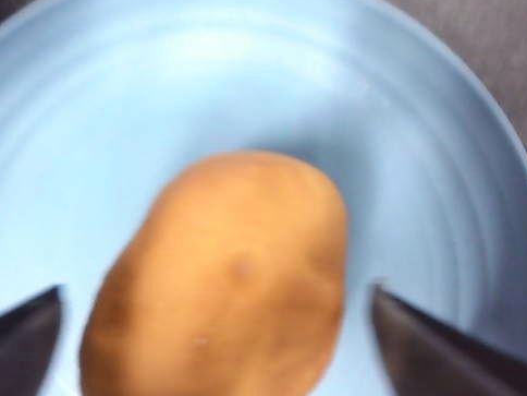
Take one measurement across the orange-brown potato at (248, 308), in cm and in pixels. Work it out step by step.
Physical size: about 5.8 cm
Endpoints: (94, 308), (342, 308)
Size in pixels = 342 - 94 = 248 px
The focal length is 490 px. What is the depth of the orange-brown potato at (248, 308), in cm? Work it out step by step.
Distance = focal length * physical size / size in pixels = 490 * 5.8 / 248 = 11.5 cm
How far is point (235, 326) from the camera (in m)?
0.10
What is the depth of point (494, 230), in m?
0.15
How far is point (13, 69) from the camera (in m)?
0.16
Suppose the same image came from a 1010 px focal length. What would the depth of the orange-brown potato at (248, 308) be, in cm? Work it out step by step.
Distance = focal length * physical size / size in pixels = 1010 * 5.8 / 248 = 23.6 cm
